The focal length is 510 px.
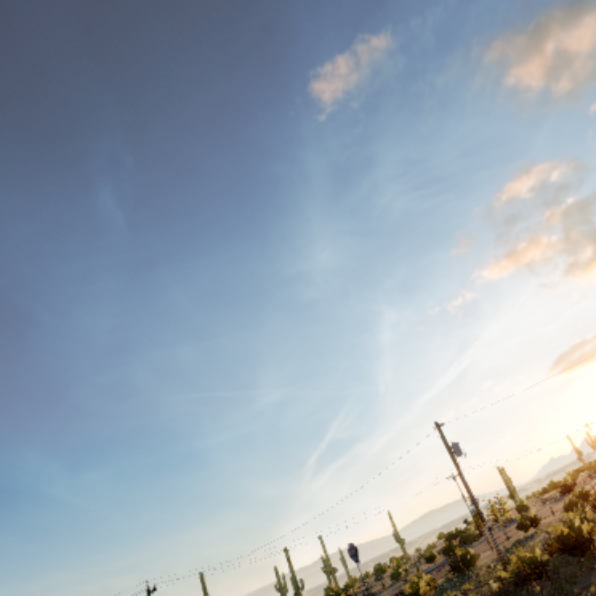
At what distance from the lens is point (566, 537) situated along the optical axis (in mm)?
22996

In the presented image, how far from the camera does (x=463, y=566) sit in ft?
116

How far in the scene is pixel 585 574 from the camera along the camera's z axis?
64.8 feet

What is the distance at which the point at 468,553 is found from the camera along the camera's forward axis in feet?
116

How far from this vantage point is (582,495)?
4505 cm

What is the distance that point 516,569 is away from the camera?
877 inches
